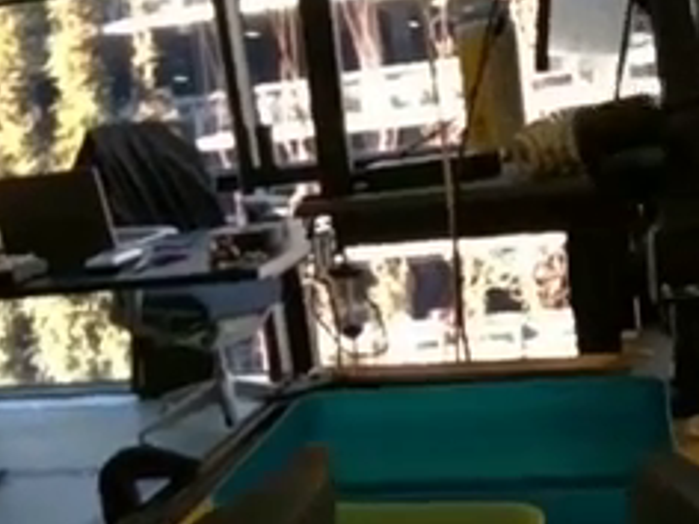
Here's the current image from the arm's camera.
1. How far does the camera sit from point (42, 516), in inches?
116 in.
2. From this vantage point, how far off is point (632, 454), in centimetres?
63 cm.
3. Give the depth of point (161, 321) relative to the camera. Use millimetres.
3184 mm.
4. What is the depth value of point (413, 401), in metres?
0.67 m.
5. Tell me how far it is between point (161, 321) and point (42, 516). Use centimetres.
71 cm.
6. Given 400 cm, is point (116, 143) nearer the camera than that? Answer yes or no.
Yes.
